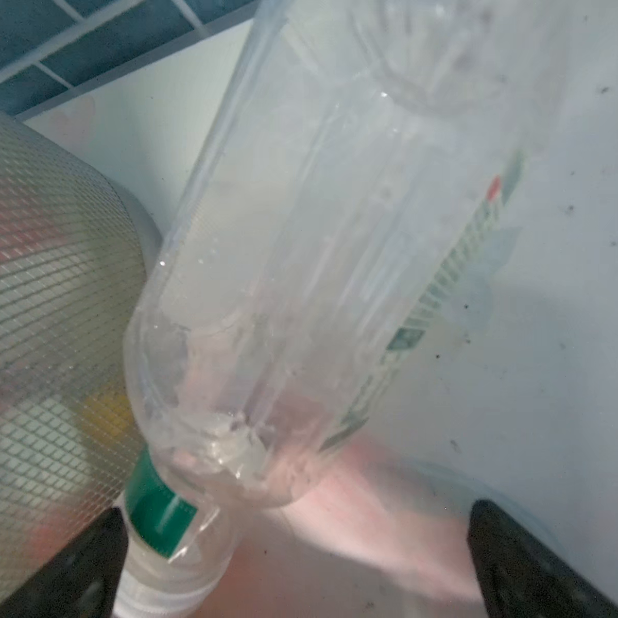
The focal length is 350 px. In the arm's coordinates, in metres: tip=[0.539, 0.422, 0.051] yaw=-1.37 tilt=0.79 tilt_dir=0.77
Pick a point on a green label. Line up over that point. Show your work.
Green label: at (160, 513)
Where the gripper would land: (328, 496)
Gap right in the image ≈ -0.024 m
Gap up in the image ≈ 0.005 m (measured in the arm's xy plane; from this camera angle, the point appears below the landing spot)
Image right, in the arm's axes = (cos(yaw), sin(yaw)) = (cos(-1.37), sin(-1.37)) = (0.199, -0.980)
Image up, in the arm's axes = (-sin(yaw), cos(yaw)) = (0.980, 0.199)
Move = gap right × image right + gap up × image up = -0.024 × (0.199, -0.980) + 0.005 × (0.980, 0.199) = (0.000, 0.025) m
New position = tip + move = (0.539, 0.422) + (0.000, 0.025) = (0.539, 0.447) m
Distance to move = √(0.000² + 0.025²) = 0.025 m
Lined up already (within 0.02 m)? 0.025 ≥ 0.02, so no
